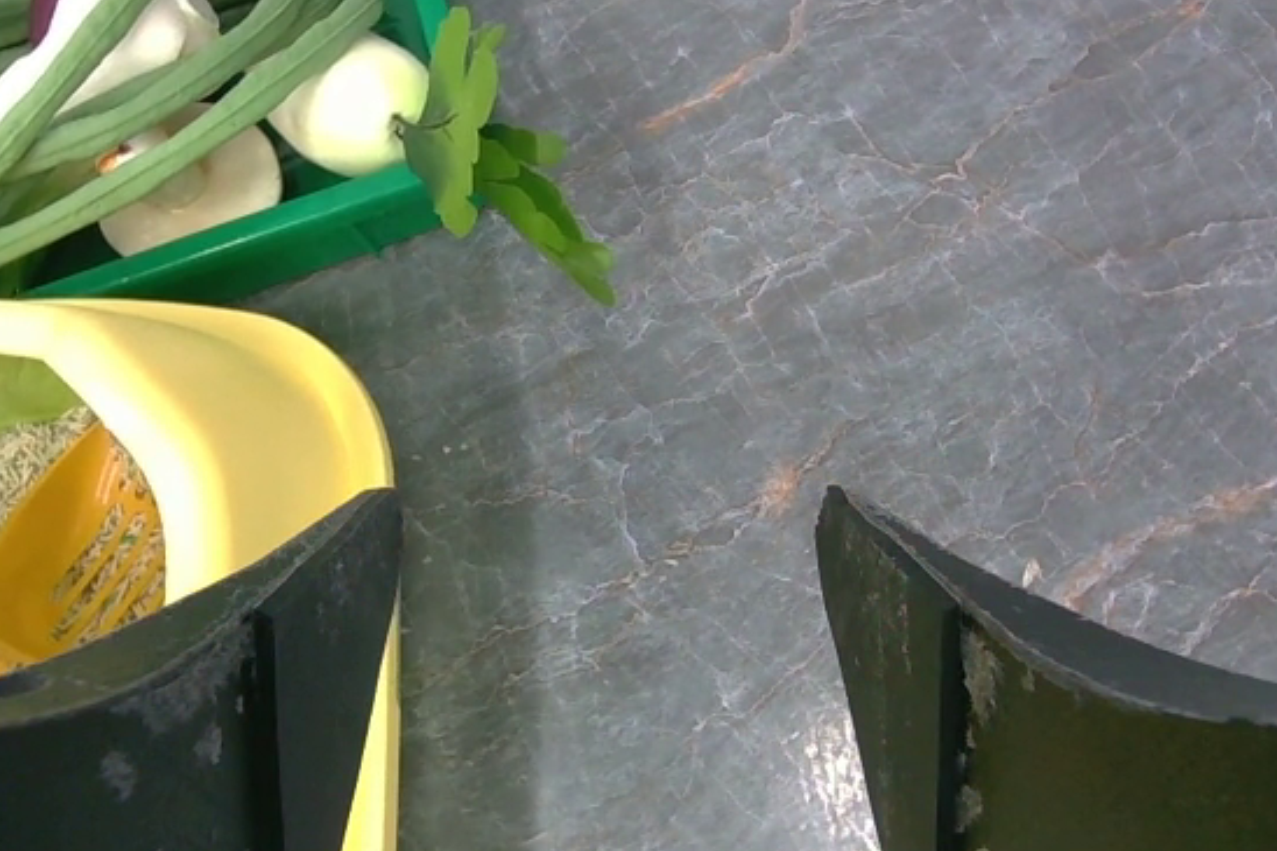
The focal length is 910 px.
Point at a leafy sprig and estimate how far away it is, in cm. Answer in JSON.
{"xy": [469, 157], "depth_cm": 27.9}
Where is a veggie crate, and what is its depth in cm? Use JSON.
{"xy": [329, 220], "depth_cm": 34.2}
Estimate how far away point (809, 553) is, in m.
0.347
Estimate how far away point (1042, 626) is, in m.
0.090
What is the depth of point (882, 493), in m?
0.349
